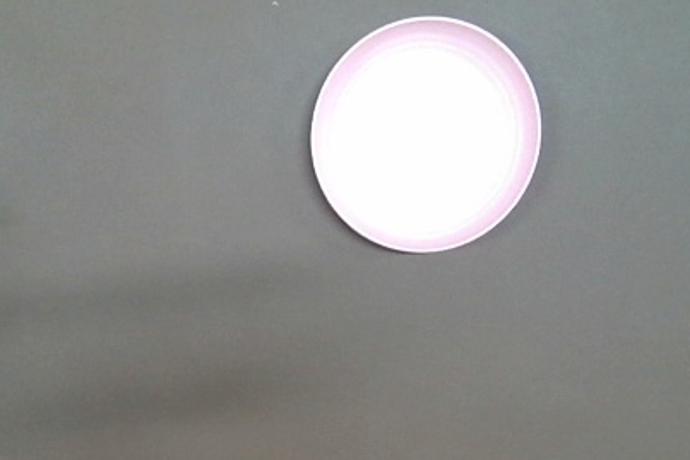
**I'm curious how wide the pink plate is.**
19.4 centimeters

